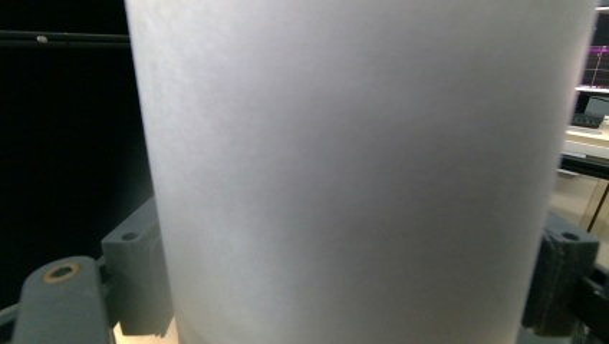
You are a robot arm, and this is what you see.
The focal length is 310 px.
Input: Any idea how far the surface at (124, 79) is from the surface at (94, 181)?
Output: Approximately 37.3 centimeters.
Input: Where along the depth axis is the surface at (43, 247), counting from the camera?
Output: Approximately 104.7 centimeters.
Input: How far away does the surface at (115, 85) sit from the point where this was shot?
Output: Approximately 104.5 centimeters.
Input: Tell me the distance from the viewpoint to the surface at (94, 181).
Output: Approximately 109.3 centimeters.
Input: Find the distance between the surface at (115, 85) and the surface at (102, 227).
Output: Approximately 52.8 centimeters.
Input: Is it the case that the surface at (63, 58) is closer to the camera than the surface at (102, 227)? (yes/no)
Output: Yes.
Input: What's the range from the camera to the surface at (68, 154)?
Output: Approximately 101.4 centimeters.
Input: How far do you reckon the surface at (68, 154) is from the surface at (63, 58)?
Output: Approximately 30.2 centimeters.
